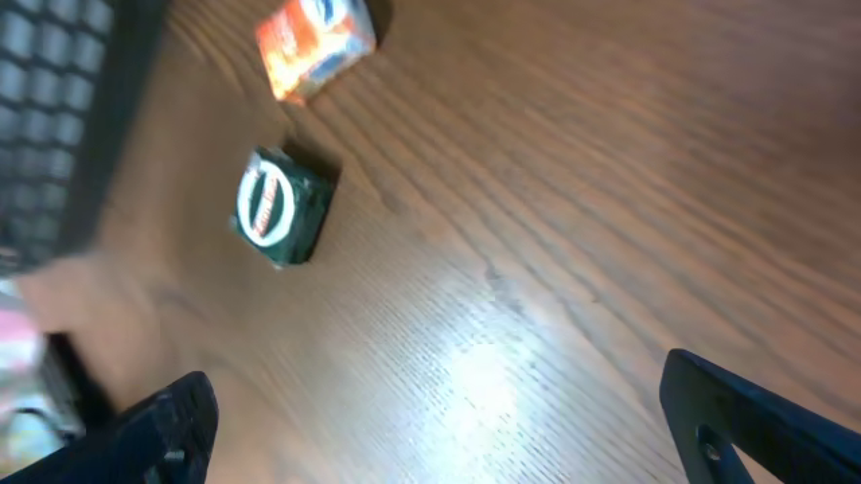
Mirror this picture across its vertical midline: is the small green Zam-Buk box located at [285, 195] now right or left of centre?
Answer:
right
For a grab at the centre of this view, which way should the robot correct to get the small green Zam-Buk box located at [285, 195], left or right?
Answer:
left
